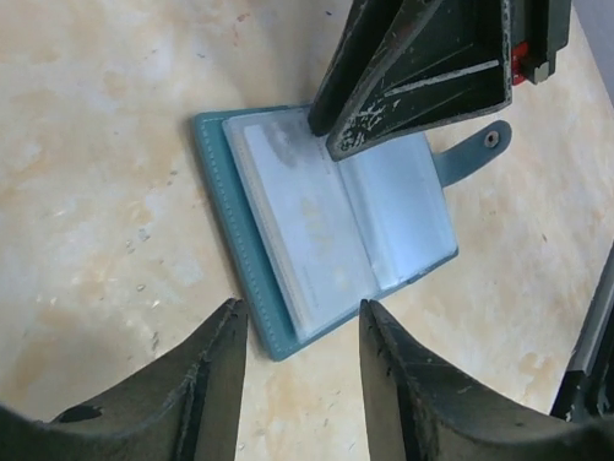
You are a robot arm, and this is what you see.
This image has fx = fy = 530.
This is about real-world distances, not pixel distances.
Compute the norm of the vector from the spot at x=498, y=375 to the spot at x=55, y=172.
28.3 cm
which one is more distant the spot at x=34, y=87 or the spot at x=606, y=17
the spot at x=606, y=17
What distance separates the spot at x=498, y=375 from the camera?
33.5 cm
